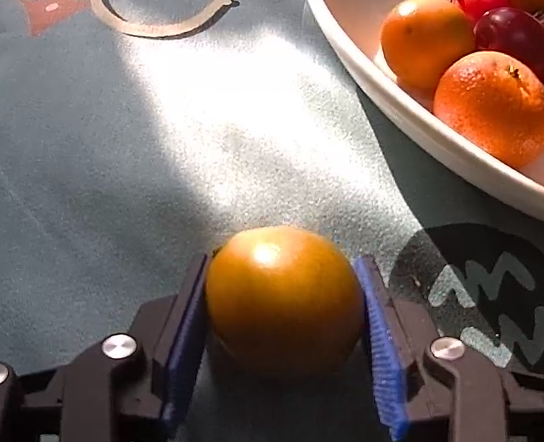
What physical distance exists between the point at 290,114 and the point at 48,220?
9.7cm

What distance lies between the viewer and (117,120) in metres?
0.156

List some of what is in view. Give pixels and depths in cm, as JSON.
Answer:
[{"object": "greenish-orange fruit", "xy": [283, 299], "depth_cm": 9.7}]

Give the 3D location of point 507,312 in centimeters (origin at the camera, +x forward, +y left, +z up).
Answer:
(12.7, -7.6, -3.3)

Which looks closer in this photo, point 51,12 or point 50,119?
point 50,119

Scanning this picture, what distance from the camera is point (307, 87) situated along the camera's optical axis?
0.172 meters

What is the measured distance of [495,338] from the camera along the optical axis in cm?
12.4

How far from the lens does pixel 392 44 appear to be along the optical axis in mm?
153

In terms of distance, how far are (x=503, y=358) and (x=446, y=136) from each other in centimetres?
7.3

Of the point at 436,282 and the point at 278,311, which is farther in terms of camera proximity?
the point at 436,282

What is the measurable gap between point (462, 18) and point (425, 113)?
2.31 inches

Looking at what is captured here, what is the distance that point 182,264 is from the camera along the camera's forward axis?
13.1cm

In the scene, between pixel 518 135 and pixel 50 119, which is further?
pixel 50 119

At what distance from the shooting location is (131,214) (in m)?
0.137

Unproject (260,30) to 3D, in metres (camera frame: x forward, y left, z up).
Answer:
(0.193, 0.006, 0.090)

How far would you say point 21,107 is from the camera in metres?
0.153

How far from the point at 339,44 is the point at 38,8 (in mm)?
161

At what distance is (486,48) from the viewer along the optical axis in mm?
150
